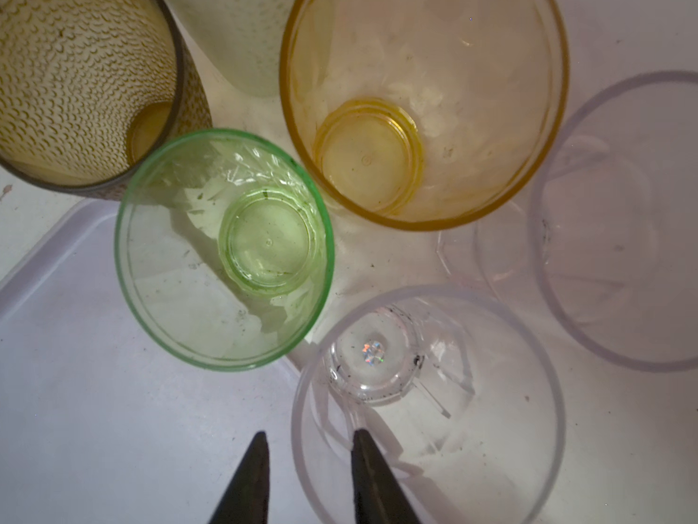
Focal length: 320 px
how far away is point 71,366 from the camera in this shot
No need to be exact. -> 17 cm
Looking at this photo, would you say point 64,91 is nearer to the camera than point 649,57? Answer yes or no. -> yes
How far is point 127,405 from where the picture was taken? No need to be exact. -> 17 cm
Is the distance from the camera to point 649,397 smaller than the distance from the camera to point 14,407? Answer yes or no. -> no
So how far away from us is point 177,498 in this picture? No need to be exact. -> 17 cm
